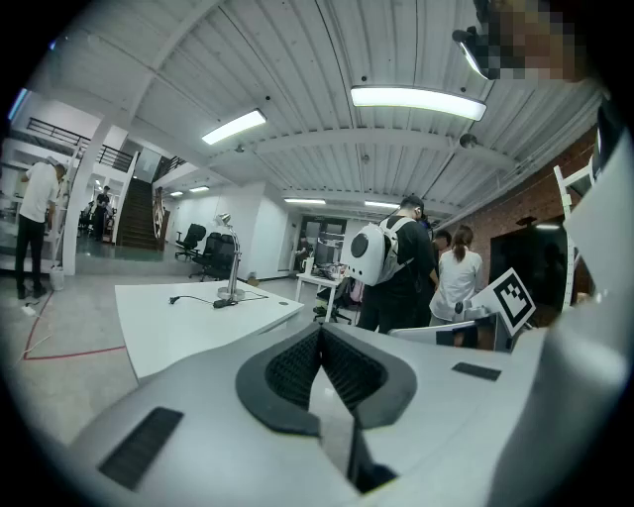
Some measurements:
the white table @ <188, 322> camera range (m): 0.40
Distance (the slim desk lamp @ <234, 270>, the point at <273, 136>) (m): 2.47
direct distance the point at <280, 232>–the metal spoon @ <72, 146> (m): No metal spoon visible.
